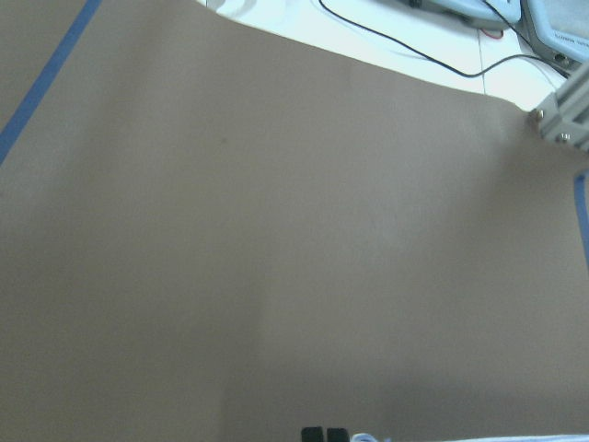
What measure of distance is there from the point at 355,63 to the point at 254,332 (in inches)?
9.42

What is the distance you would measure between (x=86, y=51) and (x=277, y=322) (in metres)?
0.226

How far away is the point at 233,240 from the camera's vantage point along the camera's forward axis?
0.828 ft

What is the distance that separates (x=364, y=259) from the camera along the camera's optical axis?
268mm

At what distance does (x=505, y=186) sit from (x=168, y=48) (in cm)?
27.2

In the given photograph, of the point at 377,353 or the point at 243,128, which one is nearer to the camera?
the point at 377,353

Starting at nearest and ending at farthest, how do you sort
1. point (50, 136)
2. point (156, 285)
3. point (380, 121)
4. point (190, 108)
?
point (156, 285)
point (50, 136)
point (190, 108)
point (380, 121)

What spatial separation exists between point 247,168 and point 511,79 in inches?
18.44

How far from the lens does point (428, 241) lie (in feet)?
0.935

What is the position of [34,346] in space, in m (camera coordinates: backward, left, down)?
(-0.202, 0.123, 0.058)

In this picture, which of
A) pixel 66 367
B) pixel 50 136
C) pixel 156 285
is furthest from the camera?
pixel 50 136

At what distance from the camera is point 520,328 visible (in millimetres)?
269

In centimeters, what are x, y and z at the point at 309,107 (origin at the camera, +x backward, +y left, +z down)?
(-31.8, -1.1, -8.6)

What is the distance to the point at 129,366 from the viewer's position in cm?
20.8

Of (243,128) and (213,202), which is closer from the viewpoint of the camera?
(213,202)

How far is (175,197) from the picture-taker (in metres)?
0.257

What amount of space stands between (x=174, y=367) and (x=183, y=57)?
0.218m

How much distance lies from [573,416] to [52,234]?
31.1cm

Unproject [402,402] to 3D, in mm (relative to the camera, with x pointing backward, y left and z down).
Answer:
(-229, -57, 96)

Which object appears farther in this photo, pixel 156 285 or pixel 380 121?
pixel 380 121

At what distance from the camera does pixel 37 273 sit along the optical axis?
0.714 feet

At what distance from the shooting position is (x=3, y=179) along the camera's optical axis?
9.34 inches

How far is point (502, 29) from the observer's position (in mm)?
607
